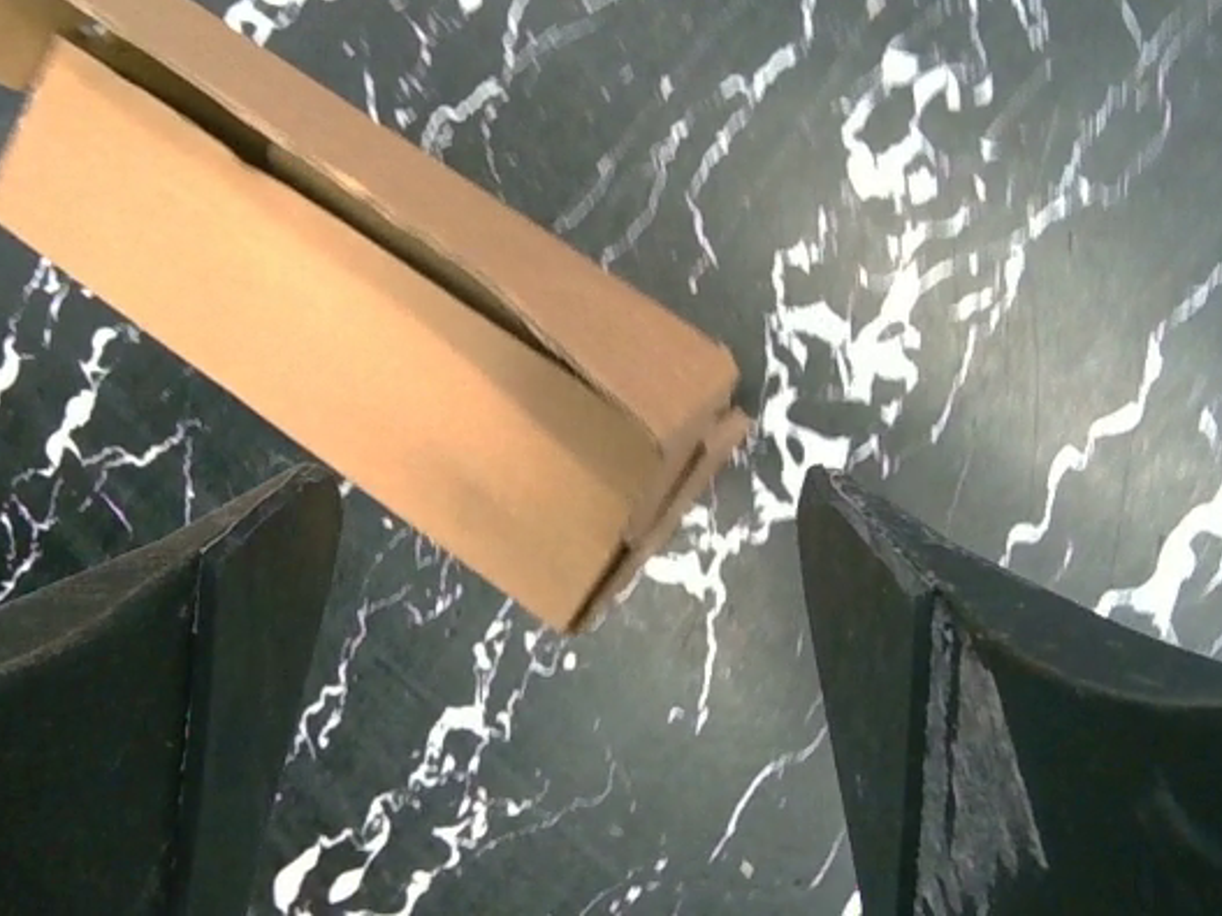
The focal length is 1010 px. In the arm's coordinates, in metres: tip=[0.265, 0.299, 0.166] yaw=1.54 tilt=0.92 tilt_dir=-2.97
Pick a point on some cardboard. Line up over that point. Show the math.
Cardboard: at (492, 383)
Going straight down, the gripper lands at: (647, 460)
Error right in the image ≈ -0.033 m
Error up in the image ≈ 0.016 m
Image right, in the arm's axes = (cos(yaw), sin(yaw)) = (cos(1.54), sin(1.54)) = (0.031, 1.000)
Image up, in the arm's axes = (-sin(yaw), cos(yaw)) = (-1.000, 0.031)
Move = error right · image right + error up · image up = -0.033 · (0.031, 1.000) + 0.016 · (-1.000, 0.031) = (-0.017, -0.033) m
Target = tip + move = (0.265, 0.299) + (-0.017, -0.033) = (0.248, 0.266) m
Distance to move = √((-0.017)² + (-0.033)²) = 0.037 m
Lined up before the move (within 0.02 m)? 0.037 ≥ 0.02, so no
